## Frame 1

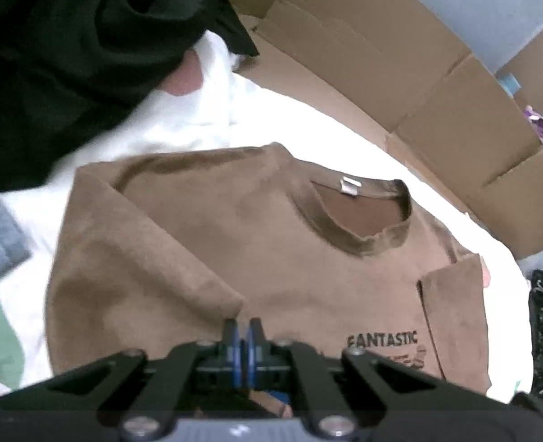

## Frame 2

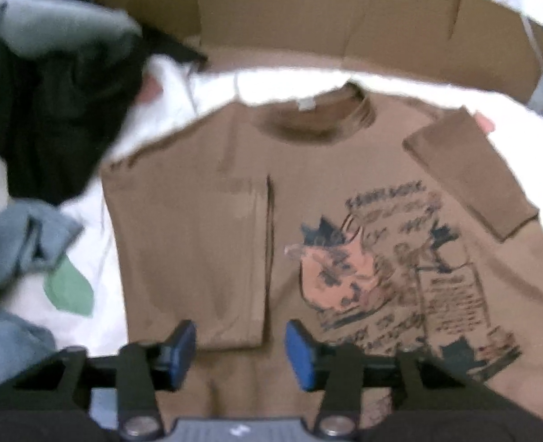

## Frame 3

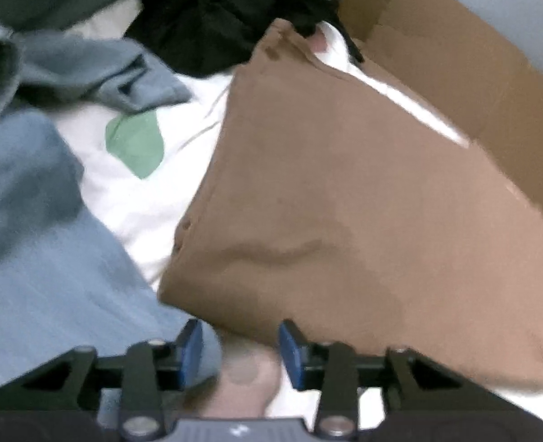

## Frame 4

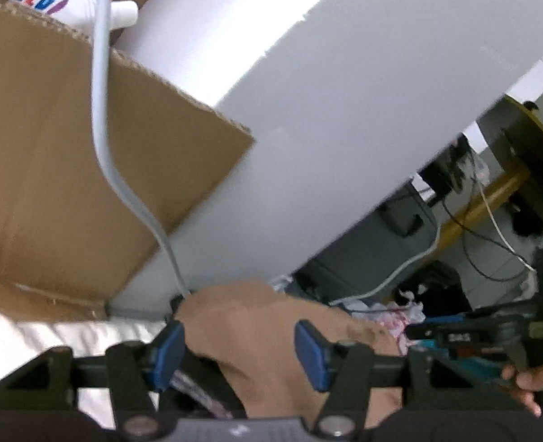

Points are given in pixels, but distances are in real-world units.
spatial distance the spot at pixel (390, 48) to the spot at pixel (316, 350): 20.3 cm
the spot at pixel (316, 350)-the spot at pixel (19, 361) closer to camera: the spot at pixel (316, 350)
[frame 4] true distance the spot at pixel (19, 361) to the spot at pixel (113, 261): 10.9 cm
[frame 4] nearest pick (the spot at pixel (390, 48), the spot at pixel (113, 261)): the spot at pixel (390, 48)
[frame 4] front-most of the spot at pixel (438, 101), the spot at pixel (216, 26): the spot at pixel (216, 26)
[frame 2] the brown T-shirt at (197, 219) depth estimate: 32.3 cm
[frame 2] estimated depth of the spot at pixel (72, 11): 33.5 cm
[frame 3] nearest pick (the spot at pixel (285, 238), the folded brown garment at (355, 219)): the spot at pixel (285, 238)
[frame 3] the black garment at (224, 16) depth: 32.2 cm
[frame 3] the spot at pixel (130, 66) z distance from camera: 27.4 cm
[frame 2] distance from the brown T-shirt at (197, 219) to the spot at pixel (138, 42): 26.2 cm
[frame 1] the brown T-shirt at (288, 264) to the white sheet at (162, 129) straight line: 16.5 cm
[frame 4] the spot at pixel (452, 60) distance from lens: 22.7 cm
